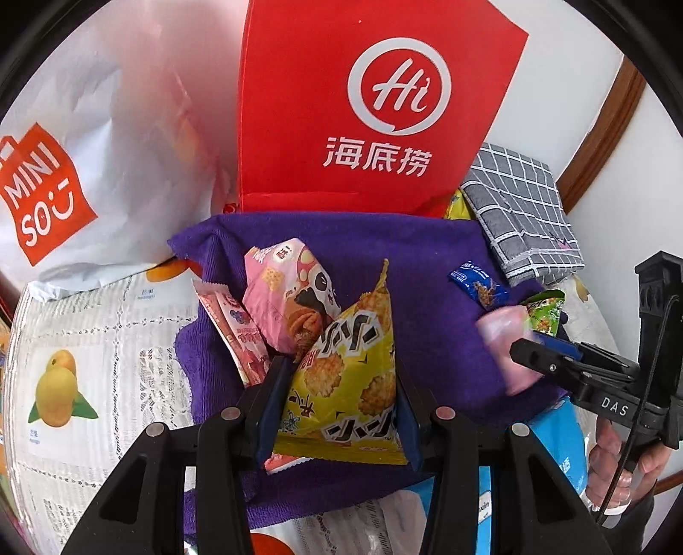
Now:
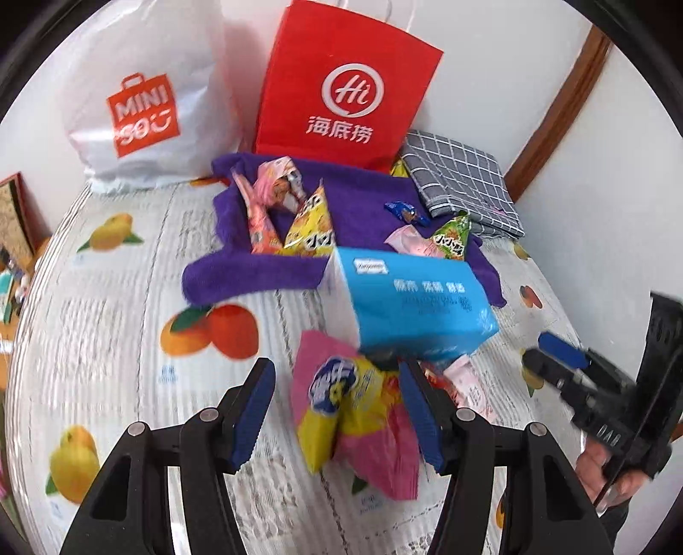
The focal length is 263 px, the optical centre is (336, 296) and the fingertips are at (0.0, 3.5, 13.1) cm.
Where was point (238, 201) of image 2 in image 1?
[220, 354]
